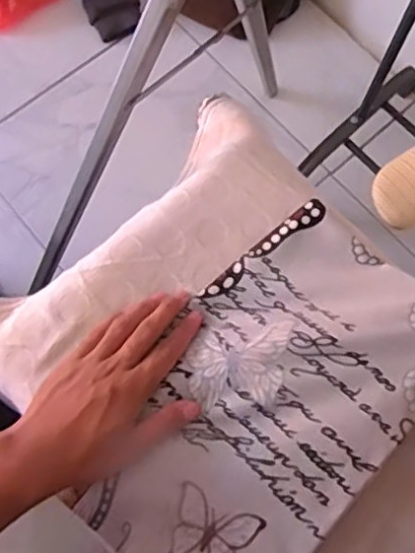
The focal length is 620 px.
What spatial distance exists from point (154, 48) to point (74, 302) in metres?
0.233

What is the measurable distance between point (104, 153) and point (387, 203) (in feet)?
1.762

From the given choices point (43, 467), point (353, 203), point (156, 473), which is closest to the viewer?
point (43, 467)

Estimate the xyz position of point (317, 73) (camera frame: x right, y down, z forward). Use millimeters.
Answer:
(233, -426, 1242)

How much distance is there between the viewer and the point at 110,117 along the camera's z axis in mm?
589

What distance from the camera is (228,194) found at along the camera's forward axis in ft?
1.918

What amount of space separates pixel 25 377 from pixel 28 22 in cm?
97.2

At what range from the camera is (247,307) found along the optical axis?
0.551m

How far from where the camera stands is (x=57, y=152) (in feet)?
3.983

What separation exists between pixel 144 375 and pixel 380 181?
2.137 feet

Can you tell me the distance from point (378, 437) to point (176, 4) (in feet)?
1.201

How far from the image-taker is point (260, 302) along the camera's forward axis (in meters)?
0.549

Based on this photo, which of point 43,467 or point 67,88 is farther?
point 67,88

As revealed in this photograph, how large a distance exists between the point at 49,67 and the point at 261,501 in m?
1.027

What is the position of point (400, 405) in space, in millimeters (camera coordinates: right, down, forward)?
(148, 96, 494)

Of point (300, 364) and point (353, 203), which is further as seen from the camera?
point (353, 203)

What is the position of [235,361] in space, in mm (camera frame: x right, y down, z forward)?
(23, 66, 522)

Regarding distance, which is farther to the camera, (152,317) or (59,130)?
(59,130)

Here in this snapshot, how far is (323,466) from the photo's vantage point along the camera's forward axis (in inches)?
19.69

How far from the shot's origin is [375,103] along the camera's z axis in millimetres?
1049

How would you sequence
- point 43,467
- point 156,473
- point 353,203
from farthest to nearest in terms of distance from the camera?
point 353,203, point 156,473, point 43,467

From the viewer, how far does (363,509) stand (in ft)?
1.715

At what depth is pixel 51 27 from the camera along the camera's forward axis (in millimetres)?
1257
